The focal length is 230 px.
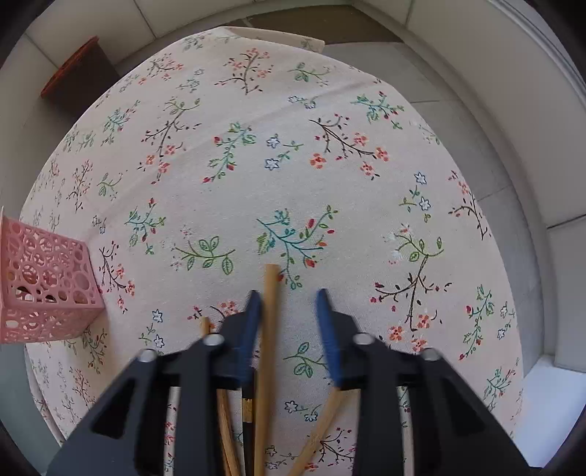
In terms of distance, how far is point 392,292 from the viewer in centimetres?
12.2

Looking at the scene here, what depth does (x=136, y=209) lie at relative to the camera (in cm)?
14.5

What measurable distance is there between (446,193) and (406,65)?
66.8 cm

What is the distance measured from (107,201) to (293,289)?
17.5cm

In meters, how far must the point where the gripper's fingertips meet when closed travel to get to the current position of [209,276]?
0.053

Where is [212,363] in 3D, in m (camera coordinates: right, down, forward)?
(-0.028, 0.043, 0.069)

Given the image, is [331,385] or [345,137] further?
[345,137]

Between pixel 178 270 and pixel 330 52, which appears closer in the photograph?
pixel 178 270

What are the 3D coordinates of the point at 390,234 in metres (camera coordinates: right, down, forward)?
(0.061, -0.004, 0.128)

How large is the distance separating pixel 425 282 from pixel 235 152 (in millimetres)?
152

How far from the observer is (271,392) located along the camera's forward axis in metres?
0.116

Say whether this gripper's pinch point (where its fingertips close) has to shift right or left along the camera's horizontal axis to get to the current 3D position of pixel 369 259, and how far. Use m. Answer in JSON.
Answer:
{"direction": "right", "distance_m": 0.046}

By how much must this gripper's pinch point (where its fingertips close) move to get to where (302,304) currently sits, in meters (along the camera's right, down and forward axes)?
(0.006, -0.001, -0.004)

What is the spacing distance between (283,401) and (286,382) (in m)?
0.014

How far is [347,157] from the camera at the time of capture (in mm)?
138

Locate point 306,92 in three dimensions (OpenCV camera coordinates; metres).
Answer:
(0.014, -0.120, 0.152)

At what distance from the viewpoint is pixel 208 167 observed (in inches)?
5.70

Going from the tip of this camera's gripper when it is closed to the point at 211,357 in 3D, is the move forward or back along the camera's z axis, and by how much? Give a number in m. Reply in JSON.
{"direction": "back", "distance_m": 0.058}

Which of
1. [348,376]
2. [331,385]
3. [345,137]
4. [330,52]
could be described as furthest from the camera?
[330,52]

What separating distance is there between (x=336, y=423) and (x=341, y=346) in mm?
84

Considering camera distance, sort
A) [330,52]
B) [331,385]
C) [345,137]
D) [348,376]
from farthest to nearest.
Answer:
1. [330,52]
2. [345,137]
3. [331,385]
4. [348,376]

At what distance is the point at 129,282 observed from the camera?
13.5 centimetres

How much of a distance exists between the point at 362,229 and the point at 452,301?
0.264 ft

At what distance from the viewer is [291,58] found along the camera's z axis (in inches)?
6.01

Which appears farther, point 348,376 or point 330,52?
point 330,52

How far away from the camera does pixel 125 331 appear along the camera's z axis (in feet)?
0.423

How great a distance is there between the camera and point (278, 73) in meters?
0.154
